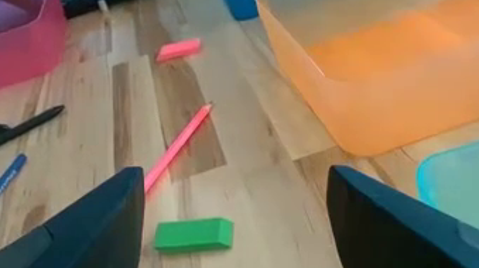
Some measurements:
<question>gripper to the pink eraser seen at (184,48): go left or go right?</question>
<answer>left</answer>
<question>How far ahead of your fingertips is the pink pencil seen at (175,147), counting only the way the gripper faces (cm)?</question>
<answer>23.8</answer>
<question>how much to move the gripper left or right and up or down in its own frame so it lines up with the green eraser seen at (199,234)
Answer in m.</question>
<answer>left by 0.011 / down by 0.119</answer>
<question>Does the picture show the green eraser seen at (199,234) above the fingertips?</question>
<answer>no</answer>
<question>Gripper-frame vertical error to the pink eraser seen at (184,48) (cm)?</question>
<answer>down by 6.4</answer>
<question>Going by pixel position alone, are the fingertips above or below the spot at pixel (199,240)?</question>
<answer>above</answer>
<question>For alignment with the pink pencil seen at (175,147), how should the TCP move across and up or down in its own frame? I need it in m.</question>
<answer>left by 0.030 / down by 0.105</answer>
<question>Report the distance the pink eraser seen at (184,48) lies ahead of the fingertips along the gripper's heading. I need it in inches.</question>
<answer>16.0</answer>
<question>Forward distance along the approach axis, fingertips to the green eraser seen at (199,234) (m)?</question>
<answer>0.143</answer>
